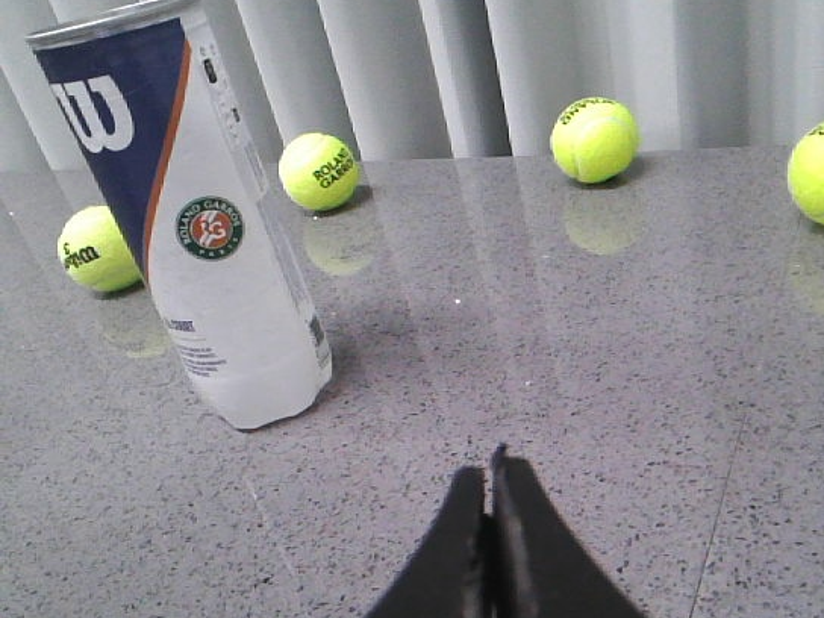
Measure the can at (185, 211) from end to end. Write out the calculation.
Physical size ≈ 20.7 cm
Edges: (110, 10), (265, 423)
Apparent size = sqrt((265 - 110)^2 + (423 - 10)^2) = 441 px
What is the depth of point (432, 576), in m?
0.081
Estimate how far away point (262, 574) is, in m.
0.312
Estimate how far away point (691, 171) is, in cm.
58.8
